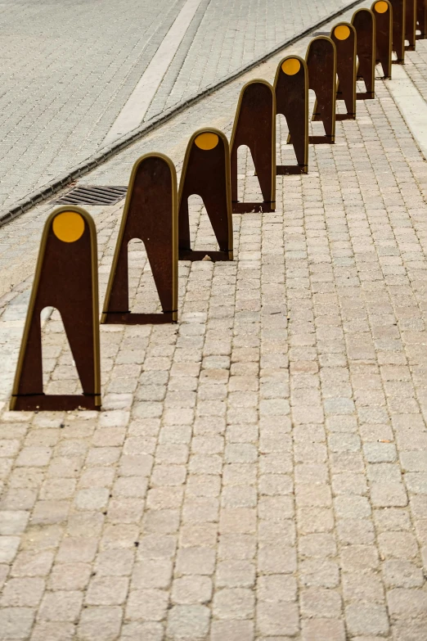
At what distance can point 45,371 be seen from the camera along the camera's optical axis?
11069mm

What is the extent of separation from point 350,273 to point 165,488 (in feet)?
17.5

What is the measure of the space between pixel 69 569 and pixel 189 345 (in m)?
4.14

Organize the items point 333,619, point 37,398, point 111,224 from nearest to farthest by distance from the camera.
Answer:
point 333,619
point 37,398
point 111,224

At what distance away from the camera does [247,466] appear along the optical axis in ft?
29.9

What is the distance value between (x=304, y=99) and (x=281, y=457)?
9.39 m

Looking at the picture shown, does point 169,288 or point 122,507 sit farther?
point 169,288

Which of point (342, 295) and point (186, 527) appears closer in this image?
point (186, 527)

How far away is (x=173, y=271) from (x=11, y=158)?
27.4 feet

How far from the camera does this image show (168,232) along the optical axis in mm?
12089

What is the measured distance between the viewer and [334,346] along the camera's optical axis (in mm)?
11613

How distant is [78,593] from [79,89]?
63.2 feet

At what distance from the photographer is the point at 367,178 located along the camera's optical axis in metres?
18.3

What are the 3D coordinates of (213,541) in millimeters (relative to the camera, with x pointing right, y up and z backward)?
(-2, -925, -8037)

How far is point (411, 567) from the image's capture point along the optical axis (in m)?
7.67

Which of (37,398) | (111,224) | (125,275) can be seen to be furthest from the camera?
(111,224)

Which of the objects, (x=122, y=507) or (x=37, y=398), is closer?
(x=122, y=507)

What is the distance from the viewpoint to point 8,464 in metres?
9.24

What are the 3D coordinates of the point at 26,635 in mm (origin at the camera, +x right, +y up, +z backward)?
(-687, -1158, -7054)

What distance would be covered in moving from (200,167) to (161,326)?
200 centimetres

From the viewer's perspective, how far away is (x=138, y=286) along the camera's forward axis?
1357cm

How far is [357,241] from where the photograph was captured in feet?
49.6

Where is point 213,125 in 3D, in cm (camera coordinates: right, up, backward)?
(0, 223, -2196)
